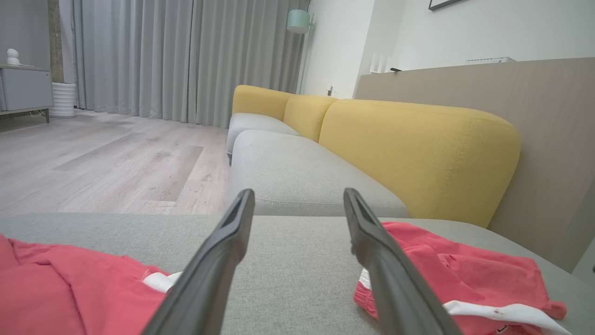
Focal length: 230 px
Input: The yellow backrest at <418, 148> or point <304, 42>: which one is nearer the camera? Answer in JSON.
Output: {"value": "yellow backrest at <418, 148>"}
Input: So how far away from us is point <149, 240> in this picture in meters? Answer in JSON.
Output: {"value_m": 0.30}
Input: How far back from the lens is point <266, 117> in meters? Answer in JSON.
Output: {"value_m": 2.39}
